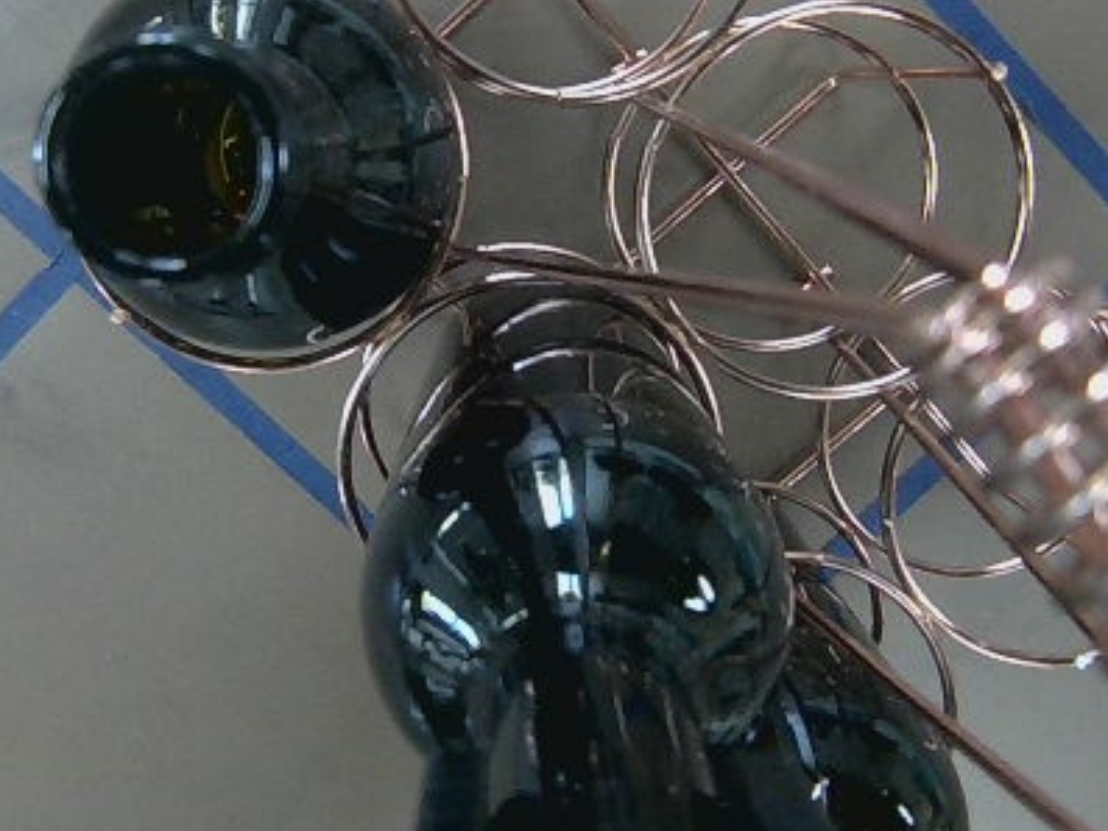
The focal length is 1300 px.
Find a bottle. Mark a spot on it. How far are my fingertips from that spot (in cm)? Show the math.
Where the fingertips would meet: at (609, 823), depth ≈ 16.0 cm
Bottle: at (249, 140), depth ≈ 19.6 cm
Forward = object depth − fingertip depth = 19.6 − 16.0 = 3.6 cm
Right of the fingertips ≈ -5.2 cm
Down from the fingertips ≈ -9.0 cm
Total distance = √(forward² + right² + down²) = √(3.6² + (-5.2)² + (-9.0)²) = 11.0 cm
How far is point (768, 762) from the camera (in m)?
0.153
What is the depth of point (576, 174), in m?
0.392
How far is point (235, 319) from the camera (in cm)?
23.0
